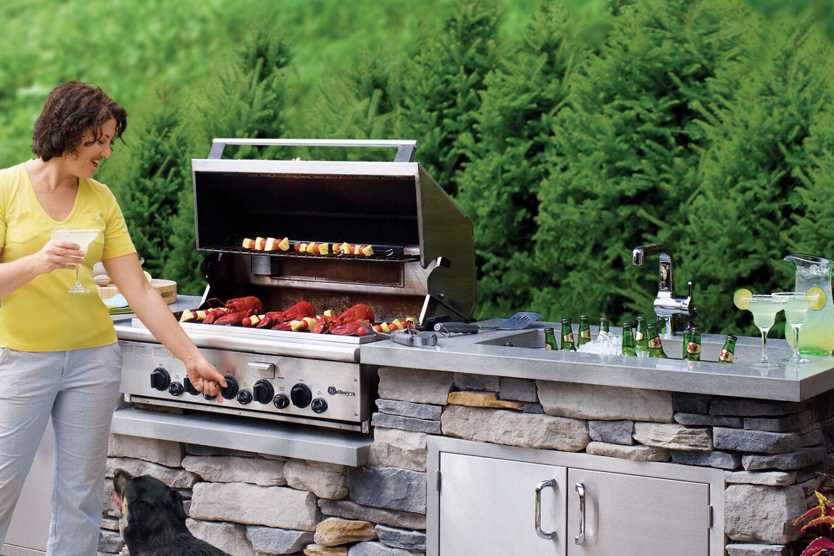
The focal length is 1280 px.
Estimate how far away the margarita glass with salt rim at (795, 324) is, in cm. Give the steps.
Edges: (821, 289), (791, 360)
Physical span ≈ 21.5 cm
Span in pixels = sqrt((821 - 791)^2 + (360 - 289)^2) = 77 px
Depth = focal length * physical span / span in pixels = 1280 * 21.5 / 77 = 357.4 cm
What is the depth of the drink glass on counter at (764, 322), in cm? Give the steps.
Edges: (758, 294), (759, 366)
Physical span ≈ 20.2 cm
Span in pixels = sqrt((759 - 758)^2 + (366 - 294)^2) = 72 px
Depth = focal length * physical span / span in pixels = 1280 * 20.2 / 72 = 359.1 cm
